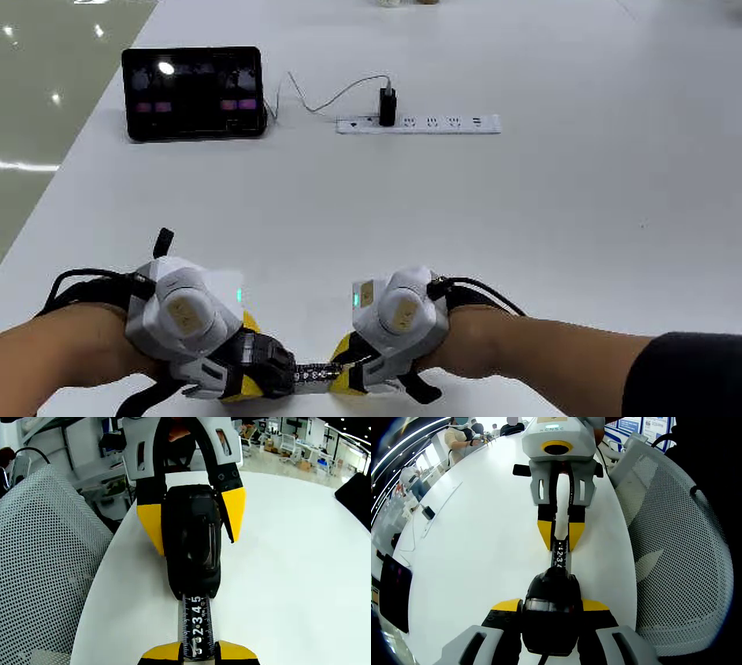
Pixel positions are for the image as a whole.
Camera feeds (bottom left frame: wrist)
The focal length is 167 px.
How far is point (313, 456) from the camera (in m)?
2.511
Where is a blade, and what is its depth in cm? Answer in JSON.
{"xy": [197, 624], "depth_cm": 12.8}
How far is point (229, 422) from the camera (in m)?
0.102
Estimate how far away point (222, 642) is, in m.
0.107
